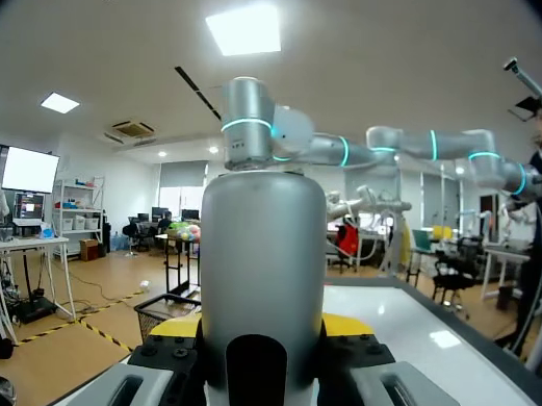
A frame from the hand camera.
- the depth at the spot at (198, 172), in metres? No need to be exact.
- 5.43 metres
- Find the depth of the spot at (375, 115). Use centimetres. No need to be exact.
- 297 centimetres
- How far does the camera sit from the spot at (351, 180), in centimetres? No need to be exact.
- 476 centimetres
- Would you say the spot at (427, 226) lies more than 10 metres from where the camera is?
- nope
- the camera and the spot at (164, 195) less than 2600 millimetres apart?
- nope
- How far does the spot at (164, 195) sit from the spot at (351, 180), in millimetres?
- 4707 millimetres
